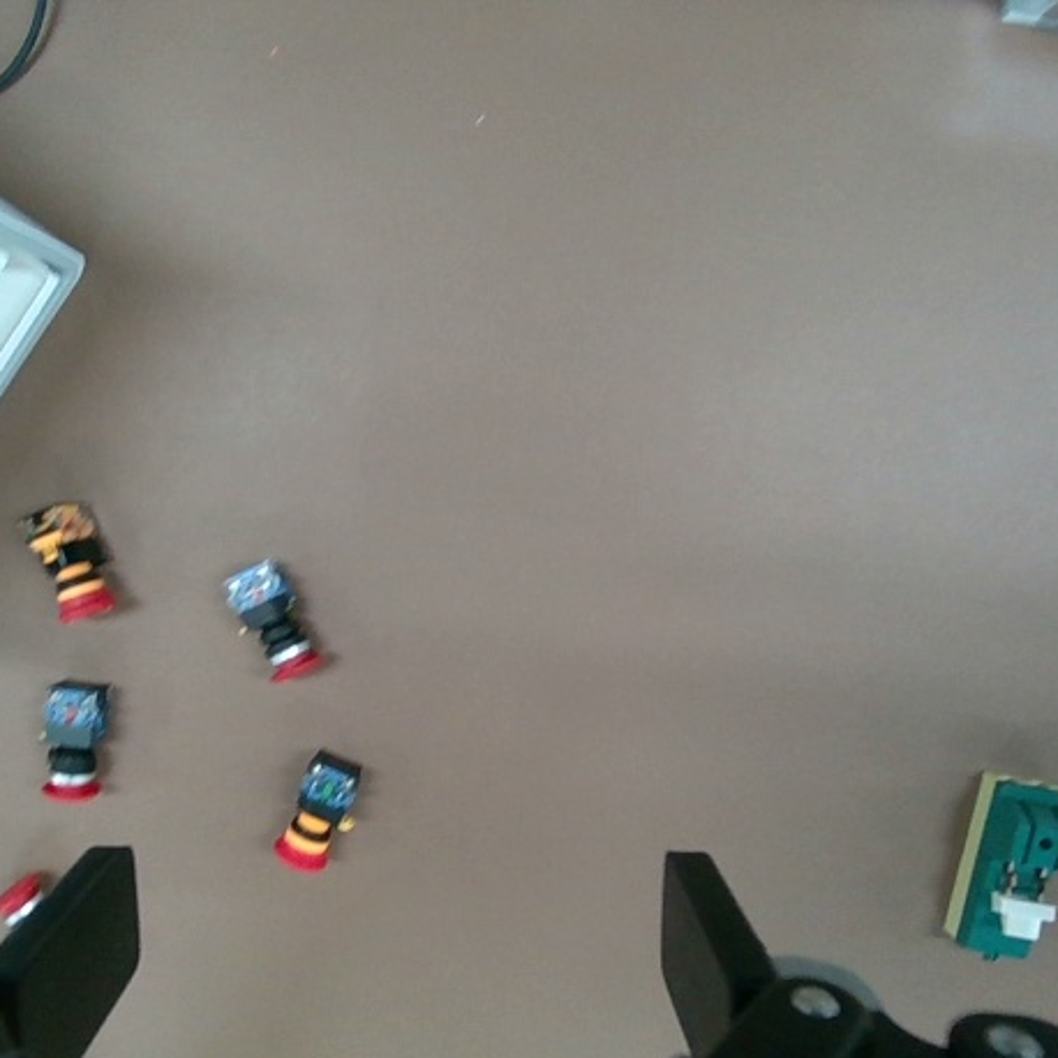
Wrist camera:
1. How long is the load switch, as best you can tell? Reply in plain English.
I make the load switch about 0.126 metres.
